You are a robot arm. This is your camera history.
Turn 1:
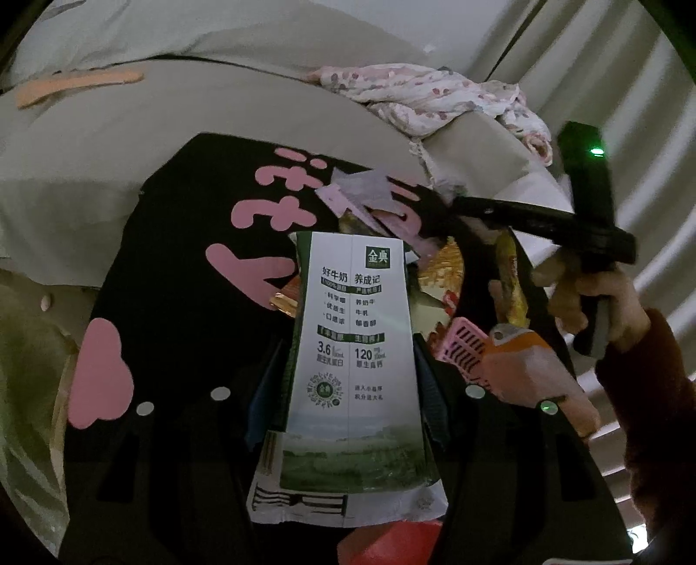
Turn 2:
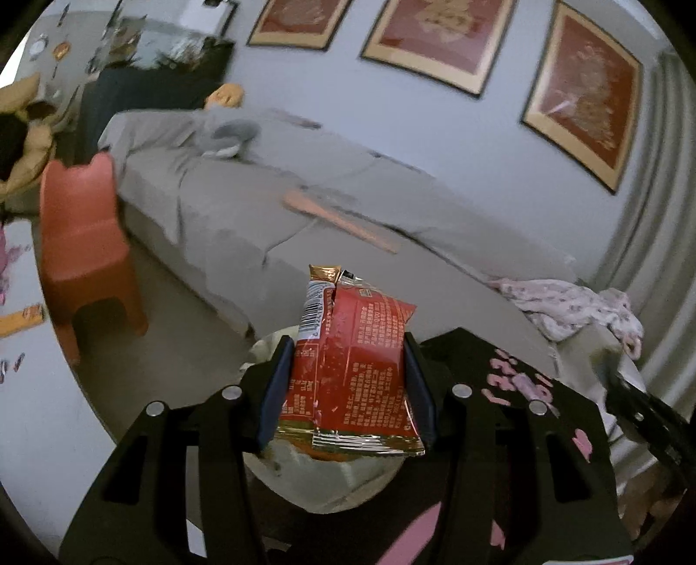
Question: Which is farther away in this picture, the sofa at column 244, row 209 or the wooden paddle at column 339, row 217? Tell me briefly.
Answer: That's the wooden paddle.

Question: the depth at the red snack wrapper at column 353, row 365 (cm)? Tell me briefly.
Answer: Looks like 10.1 centimetres.

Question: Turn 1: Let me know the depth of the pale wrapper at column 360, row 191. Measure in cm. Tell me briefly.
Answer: Looks like 28.1 centimetres.

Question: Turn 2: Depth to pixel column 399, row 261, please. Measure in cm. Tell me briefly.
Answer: I'd say 86.0 centimetres.

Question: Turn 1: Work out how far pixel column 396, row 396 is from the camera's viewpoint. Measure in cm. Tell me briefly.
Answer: Roughly 9.7 centimetres from the viewpoint.

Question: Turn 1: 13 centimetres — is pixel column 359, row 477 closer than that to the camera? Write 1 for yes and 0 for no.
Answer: 1

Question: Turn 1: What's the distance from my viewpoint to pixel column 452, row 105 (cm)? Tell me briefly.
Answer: The depth is 55.7 centimetres.

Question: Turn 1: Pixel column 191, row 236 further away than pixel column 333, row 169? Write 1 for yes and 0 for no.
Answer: 0

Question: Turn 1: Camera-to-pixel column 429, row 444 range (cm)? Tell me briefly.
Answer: 8.3 centimetres.

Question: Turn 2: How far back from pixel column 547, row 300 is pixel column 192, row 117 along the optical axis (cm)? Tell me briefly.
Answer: by 33.8 centimetres

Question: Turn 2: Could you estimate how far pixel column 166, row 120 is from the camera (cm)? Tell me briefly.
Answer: 105.2 centimetres from the camera.

